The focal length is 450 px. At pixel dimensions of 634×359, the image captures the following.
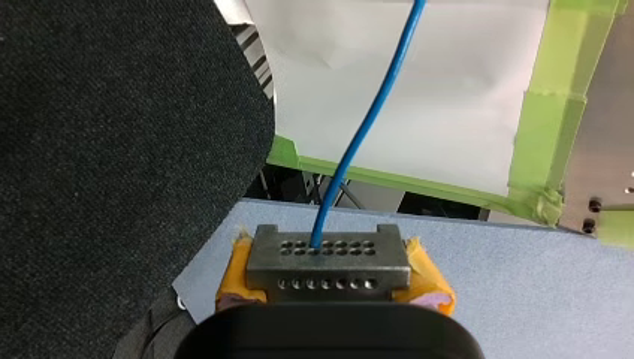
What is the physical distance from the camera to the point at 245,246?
0.413 feet

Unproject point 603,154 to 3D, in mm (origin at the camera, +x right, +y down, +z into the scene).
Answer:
(227, -30, 360)

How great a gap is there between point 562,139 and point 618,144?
0.038m

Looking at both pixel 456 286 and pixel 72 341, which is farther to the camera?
pixel 456 286

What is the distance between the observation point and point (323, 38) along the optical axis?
0.419 m

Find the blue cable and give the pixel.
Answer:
[367, 127]

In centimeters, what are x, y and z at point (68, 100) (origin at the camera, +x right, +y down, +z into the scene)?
(-19.5, -7.1, 35.1)

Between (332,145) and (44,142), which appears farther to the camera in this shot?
(332,145)

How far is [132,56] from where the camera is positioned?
390mm

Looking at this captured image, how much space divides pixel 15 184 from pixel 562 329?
56.2 centimetres

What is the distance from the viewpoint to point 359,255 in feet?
0.384

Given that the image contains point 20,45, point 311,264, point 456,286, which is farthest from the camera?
point 456,286

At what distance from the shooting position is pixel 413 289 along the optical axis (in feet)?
0.376

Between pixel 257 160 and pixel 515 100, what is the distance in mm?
283

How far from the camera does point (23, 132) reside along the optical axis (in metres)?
0.328

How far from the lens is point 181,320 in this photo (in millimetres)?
790

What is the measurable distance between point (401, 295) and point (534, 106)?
298 mm

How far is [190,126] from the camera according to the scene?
43.6 centimetres
